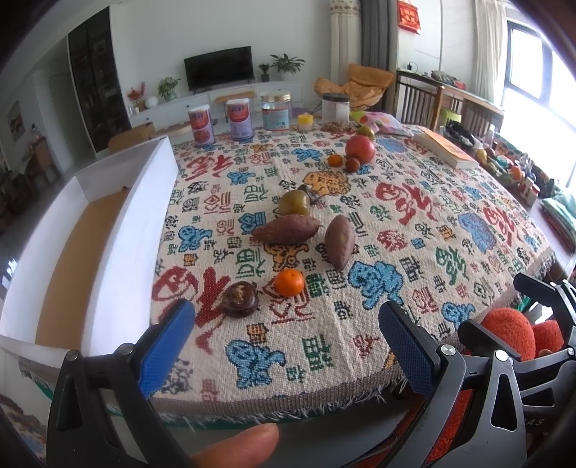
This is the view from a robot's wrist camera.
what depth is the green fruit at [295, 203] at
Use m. 0.310 metres
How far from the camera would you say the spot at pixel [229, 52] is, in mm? 1983 millimetres
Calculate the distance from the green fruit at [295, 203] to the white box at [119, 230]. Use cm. 23.4 centimetres
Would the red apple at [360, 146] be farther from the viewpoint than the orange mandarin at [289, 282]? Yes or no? Yes
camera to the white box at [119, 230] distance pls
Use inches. 8.0 inches
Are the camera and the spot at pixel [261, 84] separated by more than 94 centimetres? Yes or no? Yes
